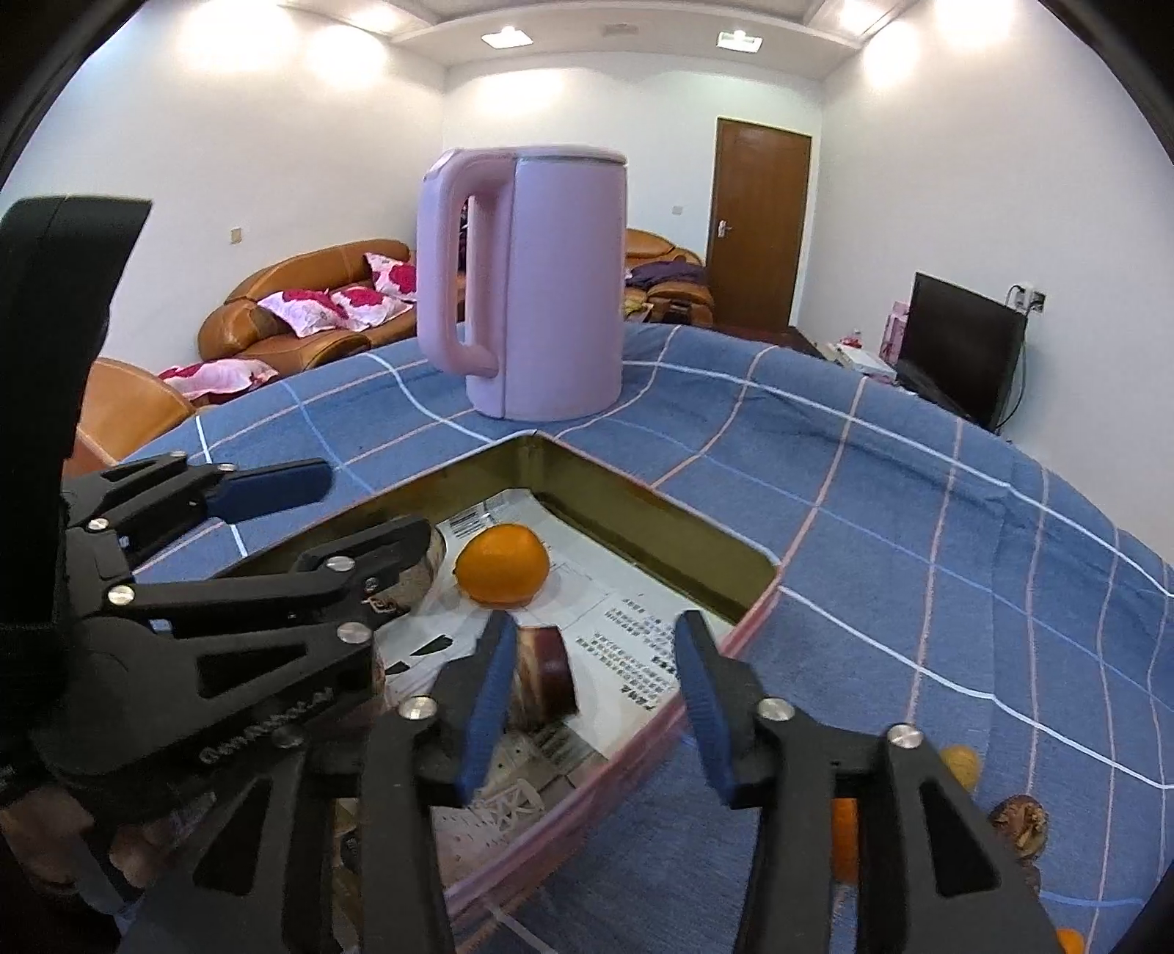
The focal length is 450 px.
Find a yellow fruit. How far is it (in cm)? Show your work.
Pixel: (503, 564)
Edges: (472, 598), (535, 535)
Apparent size = √((535 − 472)² + (598 − 535)²) = 89 px
Actual size ≈ 3.9 cm
Depth = focal length × actual size ÷ apparent size = 450 × 3.9 ÷ 89 = 19.7 cm
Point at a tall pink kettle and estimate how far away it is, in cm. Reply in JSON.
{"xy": [540, 352], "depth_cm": 32.0}
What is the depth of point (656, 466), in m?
0.295
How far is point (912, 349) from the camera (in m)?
1.523
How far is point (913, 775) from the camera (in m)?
0.047
